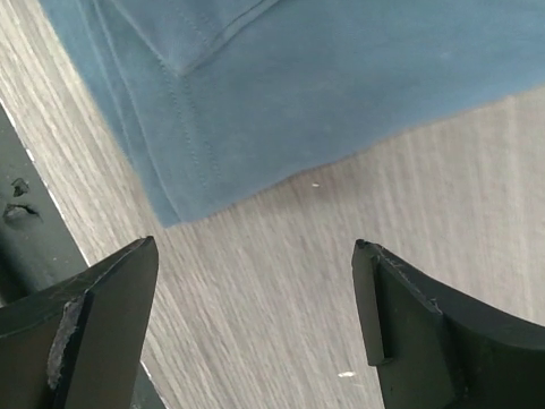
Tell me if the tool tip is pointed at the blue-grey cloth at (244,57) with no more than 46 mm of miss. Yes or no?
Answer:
yes
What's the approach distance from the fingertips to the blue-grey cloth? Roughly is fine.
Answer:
around 70 mm
